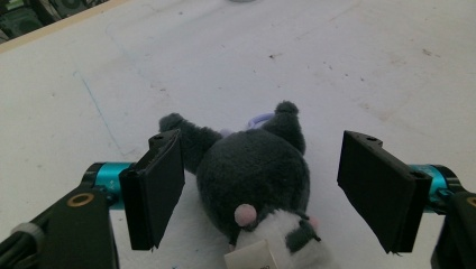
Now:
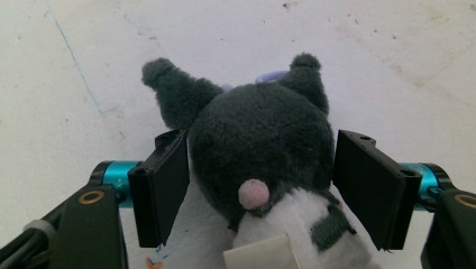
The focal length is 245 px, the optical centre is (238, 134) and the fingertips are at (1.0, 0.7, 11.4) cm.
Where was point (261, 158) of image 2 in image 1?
[250, 188]
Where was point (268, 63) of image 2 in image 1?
[259, 106]
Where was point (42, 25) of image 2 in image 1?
[71, 83]
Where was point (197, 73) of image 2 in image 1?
[200, 118]
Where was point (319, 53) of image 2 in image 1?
[300, 96]
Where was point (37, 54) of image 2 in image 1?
[68, 108]
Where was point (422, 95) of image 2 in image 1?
[386, 128]
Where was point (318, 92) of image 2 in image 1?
[296, 132]
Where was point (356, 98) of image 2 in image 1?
[332, 132]
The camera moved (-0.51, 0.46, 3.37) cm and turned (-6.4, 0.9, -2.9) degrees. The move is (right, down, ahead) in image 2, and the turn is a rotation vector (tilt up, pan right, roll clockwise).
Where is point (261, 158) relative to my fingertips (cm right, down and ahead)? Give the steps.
Match in image 1: (250, 188)
Lens distortion: small
Corrected for the turn = (250, 188) rotated by (6.4, -0.9, 2.9) degrees = (244, 160)
Parallax in x = 244 - 261 = -17 px
Pixels from centre = 244 - 238 = 6 px
Depth = (focal length * move right - pixels from centre * move ahead) / parallax = (245 * (-0.51) - 6 * 3.37) / (-17) = (-124.95 - 20.22) / (-17) = -145.17 / (-17) = 8.5 cm
Right of the camera = (x - centre x) * depth / focal length = (261 - 238) * 8.5 / 245 = 0.8 cm
Down from the camera = (y - centre y) * depth / focal length = (158 - 134) * 8.5 / 245 = 0.8 cm
From the fingertips = (right, down, depth) - fingertips = (0.8, 0.8, 8.5) - (1.0, 0.7, 11.4) = (-0.2, 0.1, -2.9) cm
Is that point where the fingertips would close? maybe
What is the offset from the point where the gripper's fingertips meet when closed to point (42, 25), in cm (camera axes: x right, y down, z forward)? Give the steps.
Match in image 1: (71, 83)
Lens distortion: small
Corrected for the turn = (71, 83) rotated by (6.4, -0.9, 2.9) degrees = (63, 44)
Parallax in x = 63 - 42 = 21 px
Pixels from centre = 63 - 238 = -175 px
Depth = (focal length * move right - pixels from centre * move ahead) / parallax = (245 * (-0.51) - (-175) * 3.37) / 21 = (-124.95 - (-589.75)) / 21 = 464.8 / 21 = 22.1 cm
Right of the camera ≈ -17.9 cm
Down from the camera ≈ -10.0 cm
From the fingertips = (right, down, depth) - fingertips = (-17.9, -10.0, 22.1) - (1.0, 0.7, 11.4) = (-18.9, -10.7, 10.7) cm
Is that point where the fingertips would close? no
